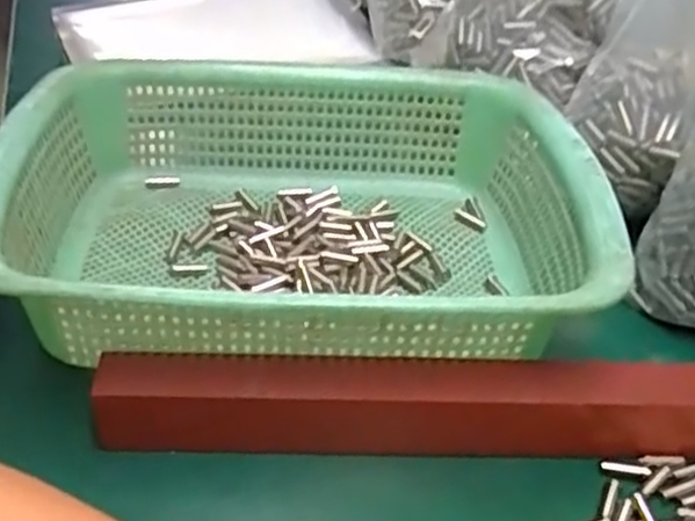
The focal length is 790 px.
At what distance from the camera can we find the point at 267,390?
0.329m

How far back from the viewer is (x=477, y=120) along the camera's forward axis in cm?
49.1

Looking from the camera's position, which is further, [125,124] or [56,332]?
[125,124]

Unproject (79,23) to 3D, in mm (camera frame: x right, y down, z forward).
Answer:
(-214, -188, 621)

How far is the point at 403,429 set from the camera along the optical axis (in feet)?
1.140

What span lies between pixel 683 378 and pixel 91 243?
31.0cm

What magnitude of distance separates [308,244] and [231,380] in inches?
5.32

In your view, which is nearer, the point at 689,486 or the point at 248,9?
the point at 689,486

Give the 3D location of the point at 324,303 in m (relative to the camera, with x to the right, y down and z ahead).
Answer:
(-0.009, 0.017, 0.311)

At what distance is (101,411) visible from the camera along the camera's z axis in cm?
32.7

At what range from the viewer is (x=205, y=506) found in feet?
1.146

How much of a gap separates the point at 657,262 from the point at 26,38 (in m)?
0.628

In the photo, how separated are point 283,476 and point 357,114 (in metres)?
0.238

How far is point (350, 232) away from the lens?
470 millimetres

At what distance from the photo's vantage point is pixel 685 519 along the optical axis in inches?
13.37

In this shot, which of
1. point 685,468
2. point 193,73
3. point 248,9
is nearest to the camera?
point 685,468

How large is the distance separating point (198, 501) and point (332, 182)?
9.04 inches

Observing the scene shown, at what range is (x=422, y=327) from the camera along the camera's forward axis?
1.122 ft

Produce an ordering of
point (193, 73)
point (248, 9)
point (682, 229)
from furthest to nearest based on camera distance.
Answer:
point (248, 9) > point (193, 73) > point (682, 229)

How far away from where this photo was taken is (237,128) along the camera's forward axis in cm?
49.1

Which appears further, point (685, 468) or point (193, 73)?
point (193, 73)

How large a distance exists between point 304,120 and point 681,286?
23.6 centimetres

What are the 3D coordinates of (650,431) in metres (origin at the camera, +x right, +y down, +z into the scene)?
(0.138, 0.078, 0.366)
